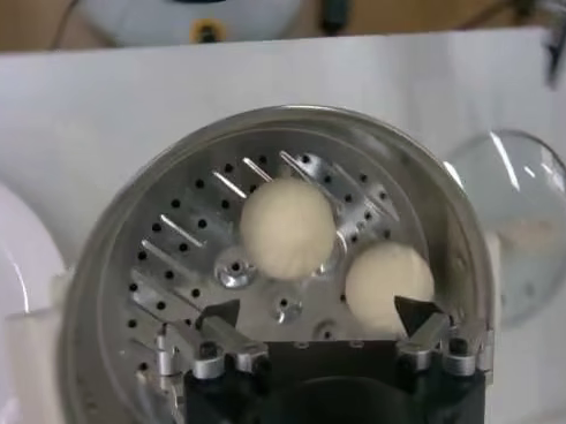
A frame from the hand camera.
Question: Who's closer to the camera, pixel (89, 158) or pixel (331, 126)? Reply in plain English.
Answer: Pixel (331, 126) is closer to the camera.

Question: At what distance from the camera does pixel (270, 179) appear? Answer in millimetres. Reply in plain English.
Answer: It's 306 millimeters away.

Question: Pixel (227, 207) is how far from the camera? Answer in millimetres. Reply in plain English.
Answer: It's about 300 millimeters away.

